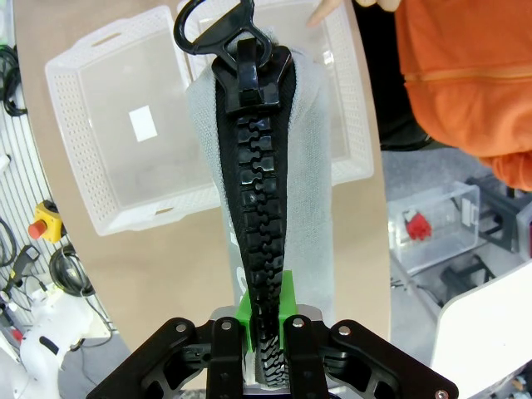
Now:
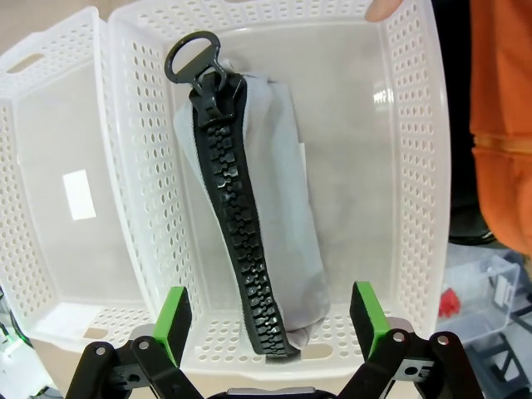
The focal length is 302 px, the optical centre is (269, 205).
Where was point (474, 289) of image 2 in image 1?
[441, 213]
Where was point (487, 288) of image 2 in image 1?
[454, 212]
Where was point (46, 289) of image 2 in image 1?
[111, 202]
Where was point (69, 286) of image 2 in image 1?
[131, 195]
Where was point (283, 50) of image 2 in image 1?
[267, 24]
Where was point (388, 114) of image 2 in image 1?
[329, 53]
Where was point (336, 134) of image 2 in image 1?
hidden
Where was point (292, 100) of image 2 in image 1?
hidden
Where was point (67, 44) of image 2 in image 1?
[139, 26]
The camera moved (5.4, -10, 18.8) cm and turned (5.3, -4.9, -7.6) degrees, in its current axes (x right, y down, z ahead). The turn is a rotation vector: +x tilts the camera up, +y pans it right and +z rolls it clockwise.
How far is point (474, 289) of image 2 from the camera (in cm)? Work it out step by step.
Same point in image 1: (441, 213)
Lens distortion: too large to triangulate
Estimated depth ~ 118.9 cm
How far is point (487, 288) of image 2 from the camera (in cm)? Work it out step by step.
Same point in image 1: (454, 212)
Lens distortion: too large to triangulate
Estimated depth ~ 118.2 cm
